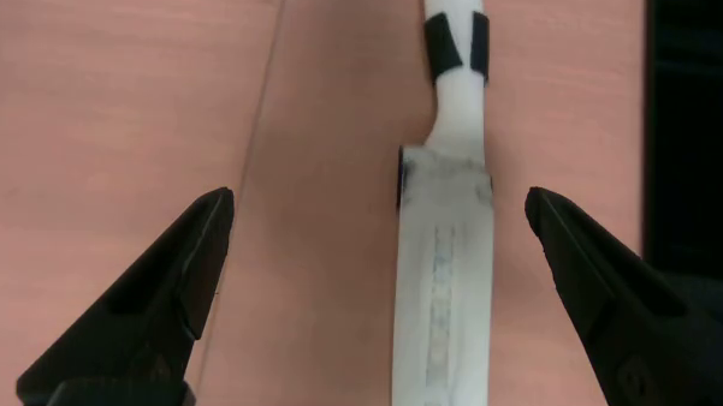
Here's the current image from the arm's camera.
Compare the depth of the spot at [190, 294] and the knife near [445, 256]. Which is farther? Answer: the knife near [445, 256]
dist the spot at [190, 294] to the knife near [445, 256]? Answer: about 130 mm
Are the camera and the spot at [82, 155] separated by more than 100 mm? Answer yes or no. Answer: yes
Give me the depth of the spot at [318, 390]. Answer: about 189 mm
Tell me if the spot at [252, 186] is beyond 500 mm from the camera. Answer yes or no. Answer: no
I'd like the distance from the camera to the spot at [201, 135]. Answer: about 220 mm
